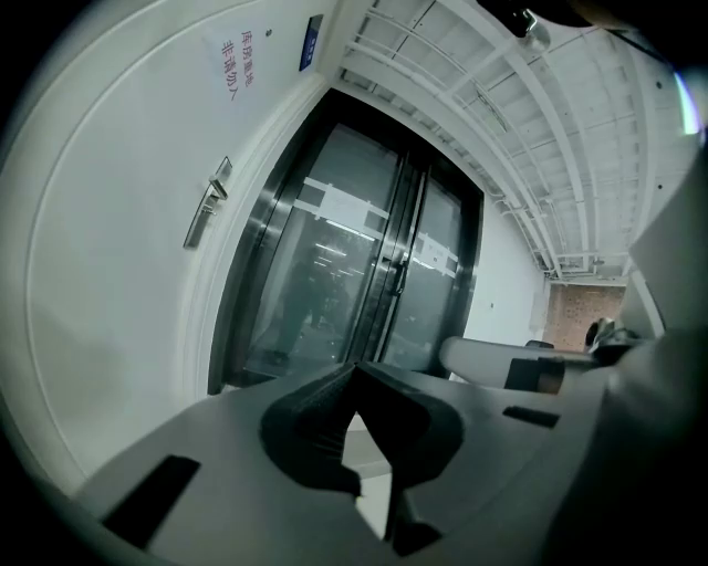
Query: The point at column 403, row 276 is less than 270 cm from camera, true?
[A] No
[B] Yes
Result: B
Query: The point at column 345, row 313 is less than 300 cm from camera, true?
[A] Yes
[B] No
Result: A
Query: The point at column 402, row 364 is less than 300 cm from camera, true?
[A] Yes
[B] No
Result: A
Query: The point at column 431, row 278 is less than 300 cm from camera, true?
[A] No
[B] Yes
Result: B
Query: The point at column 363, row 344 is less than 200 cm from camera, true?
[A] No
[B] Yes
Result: B
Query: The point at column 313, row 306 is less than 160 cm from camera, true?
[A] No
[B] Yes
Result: B
